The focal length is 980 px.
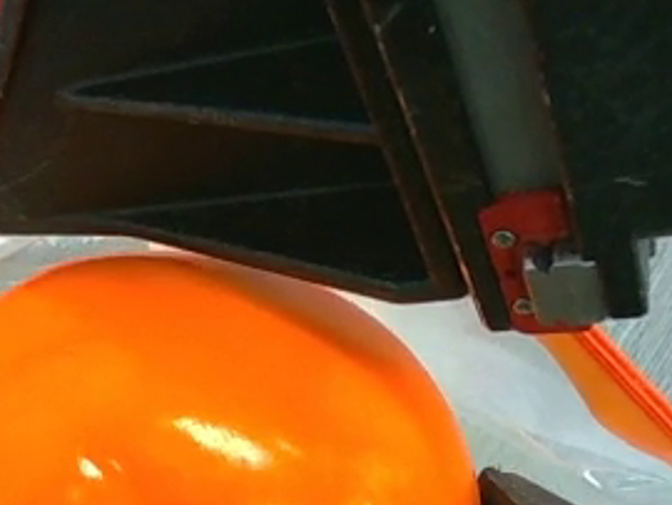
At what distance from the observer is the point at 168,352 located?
0.387ft

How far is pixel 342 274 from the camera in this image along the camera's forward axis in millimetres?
120

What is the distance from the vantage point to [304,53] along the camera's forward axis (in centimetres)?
10.8

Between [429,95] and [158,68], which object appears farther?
[158,68]

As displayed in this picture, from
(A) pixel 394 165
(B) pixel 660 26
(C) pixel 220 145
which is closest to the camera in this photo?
(B) pixel 660 26

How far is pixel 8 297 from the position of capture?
13.0 cm

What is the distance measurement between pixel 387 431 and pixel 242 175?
0.122 ft

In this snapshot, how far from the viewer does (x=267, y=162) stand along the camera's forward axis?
0.124 m

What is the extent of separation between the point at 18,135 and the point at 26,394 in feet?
0.116

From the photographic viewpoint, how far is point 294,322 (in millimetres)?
127

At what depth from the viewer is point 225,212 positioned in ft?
0.428

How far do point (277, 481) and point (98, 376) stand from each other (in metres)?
0.025

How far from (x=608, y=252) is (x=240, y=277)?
0.055 meters

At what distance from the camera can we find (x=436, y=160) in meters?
0.090

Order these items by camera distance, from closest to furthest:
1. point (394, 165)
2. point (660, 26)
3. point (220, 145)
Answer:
point (660, 26) < point (394, 165) < point (220, 145)

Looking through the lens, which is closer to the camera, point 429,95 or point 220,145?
point 429,95

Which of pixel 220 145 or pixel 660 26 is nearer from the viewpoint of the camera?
pixel 660 26

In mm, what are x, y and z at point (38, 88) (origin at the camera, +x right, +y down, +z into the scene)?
(-37, -21, 121)

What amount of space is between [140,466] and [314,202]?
0.039m

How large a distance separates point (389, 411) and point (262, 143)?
3.7cm

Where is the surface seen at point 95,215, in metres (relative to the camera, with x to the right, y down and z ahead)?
(-0.034, -0.005, 0.138)

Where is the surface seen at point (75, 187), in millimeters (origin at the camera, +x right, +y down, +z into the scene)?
(-36, -9, 134)

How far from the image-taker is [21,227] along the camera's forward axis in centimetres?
14.3
